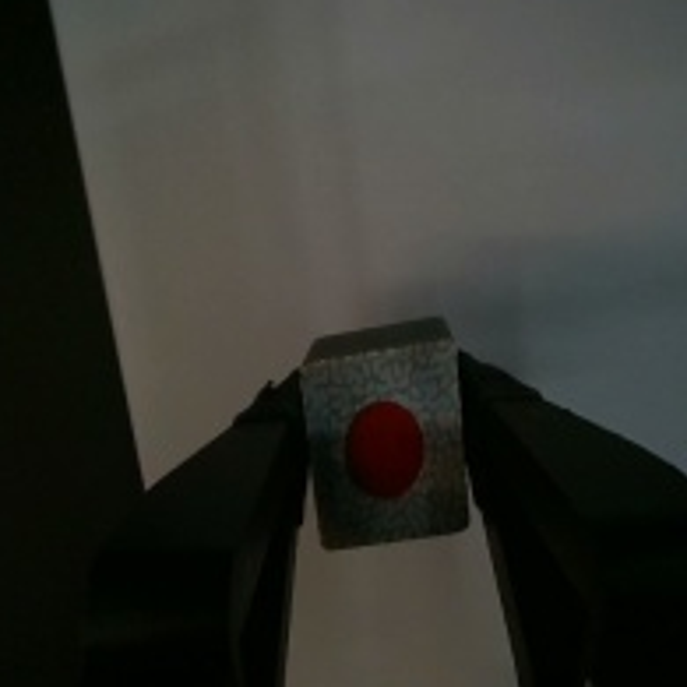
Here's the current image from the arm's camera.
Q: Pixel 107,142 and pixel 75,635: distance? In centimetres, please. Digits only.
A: 13.9
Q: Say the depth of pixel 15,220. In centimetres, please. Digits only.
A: 18.3
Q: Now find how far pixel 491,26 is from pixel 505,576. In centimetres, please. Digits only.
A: 10.7
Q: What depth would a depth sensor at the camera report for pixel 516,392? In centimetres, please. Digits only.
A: 11.8
